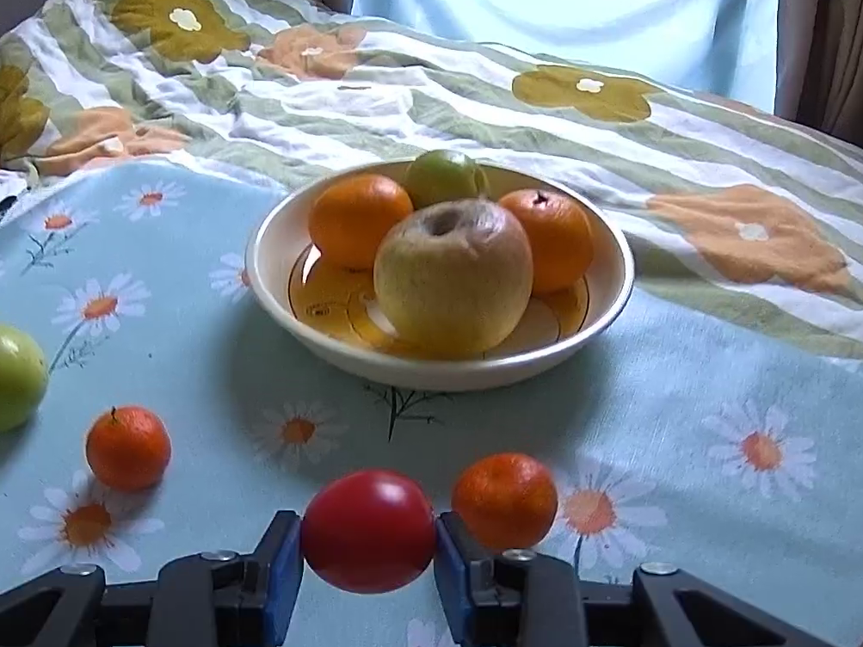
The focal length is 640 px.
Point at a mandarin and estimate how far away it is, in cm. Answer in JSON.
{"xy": [352, 217], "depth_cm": 33.1}
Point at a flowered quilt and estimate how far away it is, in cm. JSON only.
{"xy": [753, 220], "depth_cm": 73.2}
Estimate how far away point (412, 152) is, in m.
0.918
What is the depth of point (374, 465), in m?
0.269
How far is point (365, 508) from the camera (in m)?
0.133
